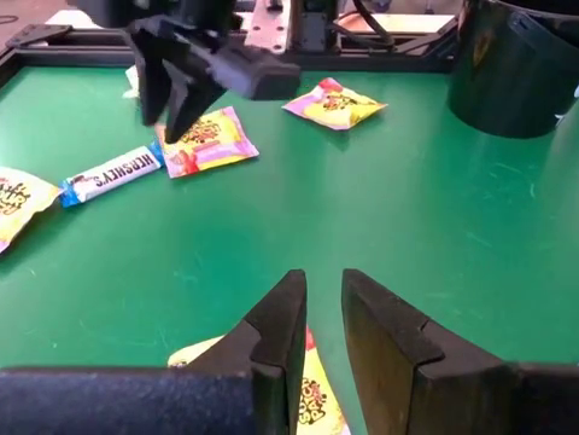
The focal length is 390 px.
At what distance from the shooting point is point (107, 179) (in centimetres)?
33.3

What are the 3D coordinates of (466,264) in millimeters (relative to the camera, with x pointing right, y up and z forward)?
(125, -33, 274)

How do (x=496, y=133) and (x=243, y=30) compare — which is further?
(x=243, y=30)

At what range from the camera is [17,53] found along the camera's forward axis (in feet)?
1.552

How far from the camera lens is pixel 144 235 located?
0.974ft

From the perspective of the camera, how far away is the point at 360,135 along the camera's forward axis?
377 millimetres

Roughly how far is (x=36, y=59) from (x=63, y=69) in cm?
3.6

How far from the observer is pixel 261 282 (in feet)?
0.874

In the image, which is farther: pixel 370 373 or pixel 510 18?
pixel 510 18

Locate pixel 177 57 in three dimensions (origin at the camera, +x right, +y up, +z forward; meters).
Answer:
(-0.076, 0.108, 0.265)

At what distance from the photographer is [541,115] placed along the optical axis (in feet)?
1.148

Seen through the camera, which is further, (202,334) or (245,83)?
(202,334)

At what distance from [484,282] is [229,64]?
0.216 m

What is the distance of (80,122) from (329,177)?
0.865 feet

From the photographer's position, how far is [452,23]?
44.4 cm

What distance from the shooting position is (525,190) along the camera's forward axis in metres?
0.324

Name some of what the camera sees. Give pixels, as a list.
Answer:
- yellow packet (308, 393)

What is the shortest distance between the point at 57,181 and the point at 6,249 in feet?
0.246
